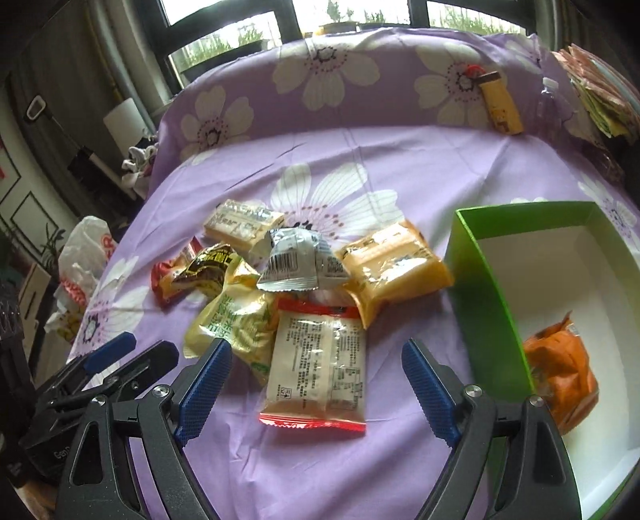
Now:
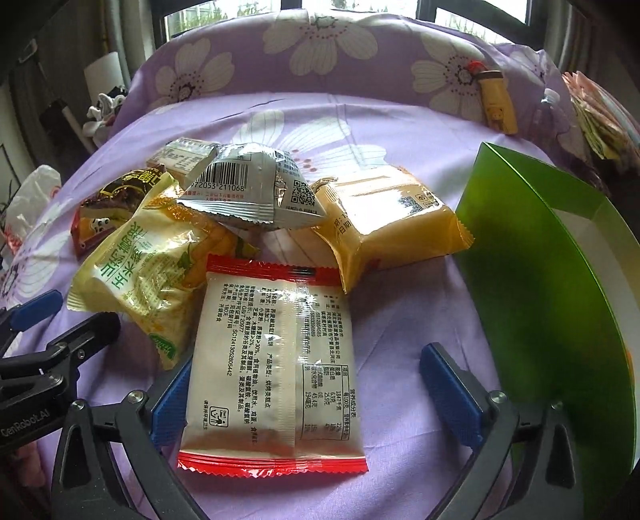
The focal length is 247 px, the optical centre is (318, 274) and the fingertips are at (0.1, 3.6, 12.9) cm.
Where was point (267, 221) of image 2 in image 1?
[314, 287]
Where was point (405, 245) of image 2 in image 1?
[405, 292]
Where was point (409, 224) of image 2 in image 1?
[407, 278]
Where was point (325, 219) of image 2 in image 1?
[350, 279]
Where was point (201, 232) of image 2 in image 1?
[272, 294]
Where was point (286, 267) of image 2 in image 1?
[327, 307]
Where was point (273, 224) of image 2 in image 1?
[318, 288]
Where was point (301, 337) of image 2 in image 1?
[334, 351]
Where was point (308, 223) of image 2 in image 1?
[340, 283]
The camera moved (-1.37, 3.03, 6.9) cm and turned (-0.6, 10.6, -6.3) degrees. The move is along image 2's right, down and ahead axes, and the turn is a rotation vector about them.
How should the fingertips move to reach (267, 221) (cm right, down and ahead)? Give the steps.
In image 1: (314, 287)
Lens distortion: small
Without the rotation = (314, 287) rotated by (0.6, -10.6, 6.3) degrees = (266, 282)
Shift in y = 282 - 221 = 61 px
Pixels from centre = 282 - 274 = 8 px
Depth = (focal length × move down - pixels from centre × move ahead) / shift = (247 × 3.03 - 8 × 6.9) / 61 = (748.41 - 55.2) / 61 = 693.21 / 61 = 11.4 cm
Right of the camera = (x - centre x) × depth / focal length = (267 - 318) × 11.4 / 247 = -2.4 cm
Down from the camera = (y - centre y) × depth / focal length = (221 - 274) × 11.4 / 247 = -2.4 cm
Offset = (right, down, depth) - fingertips = (-2.4, -2.4, 11.4) - (0.1, 3.6, 12.9) = (-2.5, -6.0, -1.5) cm
Between the fingers? no
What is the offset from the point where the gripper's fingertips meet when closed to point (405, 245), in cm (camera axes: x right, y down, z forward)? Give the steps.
In image 1: (405, 292)
Lens distortion: small
Without the rotation = (405, 292) rotated by (0.6, -10.6, 6.3) degrees = (354, 295)
Shift in x = 354 - 405 = -51 px
Pixels from centre = 354 - 318 = 36 px
Depth = (focal length × move right - pixels from centre × move ahead) / shift = (247 × (-1.37) - 36 × 6.9) / (-51) = (-338.39 - 248.4) / (-51) = -586.79 / (-51) = 11.5 cm
Right of the camera ≈ 4.2 cm
Down from the camera ≈ -1.4 cm
Offset = (right, down, depth) - fingertips = (4.2, -1.4, 11.5) - (0.1, 3.6, 12.9) = (4.1, -5.0, -1.4) cm
Between the fingers? no
